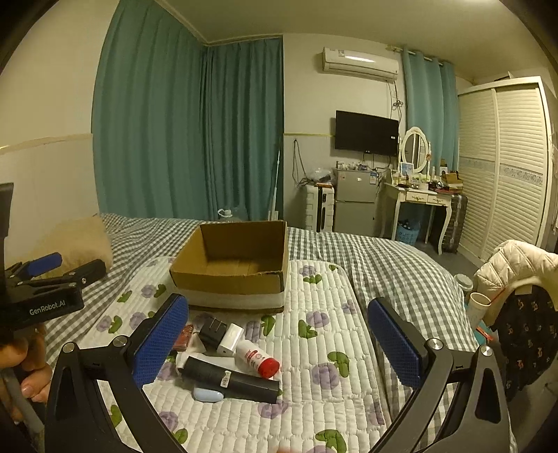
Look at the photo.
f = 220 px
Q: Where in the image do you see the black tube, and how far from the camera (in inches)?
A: (230, 378), 10.1 inches
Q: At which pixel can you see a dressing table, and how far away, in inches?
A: (419, 198), 70.4 inches
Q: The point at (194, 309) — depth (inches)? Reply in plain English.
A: About 16.6 inches from the camera.
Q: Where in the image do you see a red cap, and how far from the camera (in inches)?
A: (269, 368), 11.2 inches
